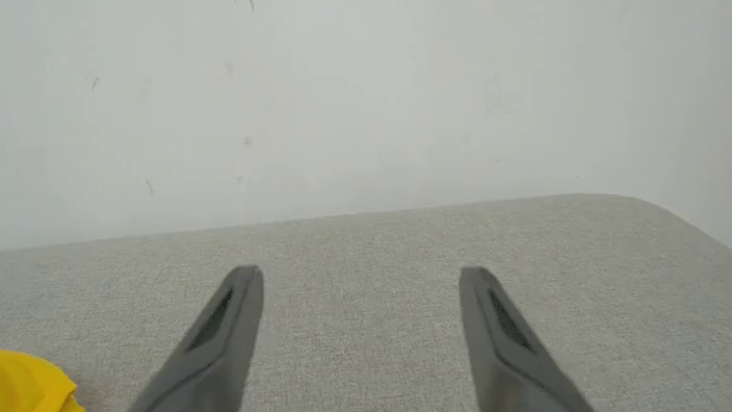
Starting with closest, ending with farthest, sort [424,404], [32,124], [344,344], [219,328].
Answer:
[219,328] → [424,404] → [344,344] → [32,124]

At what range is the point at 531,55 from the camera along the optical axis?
0.607 meters

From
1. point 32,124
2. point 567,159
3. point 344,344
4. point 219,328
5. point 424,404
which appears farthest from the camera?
point 567,159

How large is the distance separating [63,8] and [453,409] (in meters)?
0.525

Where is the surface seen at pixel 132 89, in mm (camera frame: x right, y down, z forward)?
(-256, -126, 562)

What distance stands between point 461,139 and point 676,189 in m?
0.338

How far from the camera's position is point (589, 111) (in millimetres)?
652

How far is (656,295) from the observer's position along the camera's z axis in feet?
1.218

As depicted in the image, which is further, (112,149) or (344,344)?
(112,149)

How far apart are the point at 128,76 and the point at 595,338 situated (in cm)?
51.5

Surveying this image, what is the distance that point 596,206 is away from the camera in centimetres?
53.1

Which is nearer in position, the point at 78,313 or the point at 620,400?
the point at 620,400

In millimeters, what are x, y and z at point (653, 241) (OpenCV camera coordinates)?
(254, 32, 454)

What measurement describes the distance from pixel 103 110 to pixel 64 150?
0.069 meters

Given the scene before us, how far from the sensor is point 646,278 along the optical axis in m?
0.393

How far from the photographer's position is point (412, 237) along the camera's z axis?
0.458 metres

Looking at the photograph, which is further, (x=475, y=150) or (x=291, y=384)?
(x=475, y=150)

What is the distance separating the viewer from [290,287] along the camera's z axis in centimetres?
38.4

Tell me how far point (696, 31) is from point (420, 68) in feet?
1.116

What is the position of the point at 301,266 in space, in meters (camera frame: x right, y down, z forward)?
(-0.053, 0.050, 0.415)

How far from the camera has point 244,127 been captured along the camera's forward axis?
601mm

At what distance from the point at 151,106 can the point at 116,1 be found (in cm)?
11.2

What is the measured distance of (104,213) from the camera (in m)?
0.626
